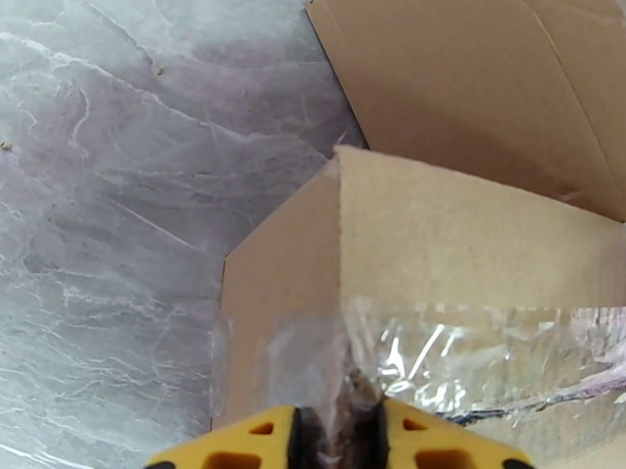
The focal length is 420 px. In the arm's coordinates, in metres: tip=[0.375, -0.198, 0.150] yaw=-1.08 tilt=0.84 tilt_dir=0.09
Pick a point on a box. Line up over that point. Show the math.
Box: pixel (519, 48)
Going straight down, the gripper lands at: (238, 364)
Error right in the picture ≈ 0.086 m
Error up in the picture ≈ 0.140 m
Picture right, in the arm's axes = (cos(yaw), sin(yaw)) = (cos(-1.08), sin(-1.08)) = (0.471, -0.882)
Picture up, in the arm's axes = (-sin(yaw), cos(yaw)) = (0.882, 0.471)
Move = error right × picture right + error up × picture up = 0.086 × (0.471, -0.882) + 0.140 × (0.882, 0.471) = (0.164, -0.010) m
New position = tip + move = (0.375, -0.198) + (0.164, -0.010) = (0.539, -0.208) m
Distance to move = √(0.164² + (-0.010)²) = 0.164 m
Lined up already (within 0.02 m)? 0.164 ≥ 0.02, so no
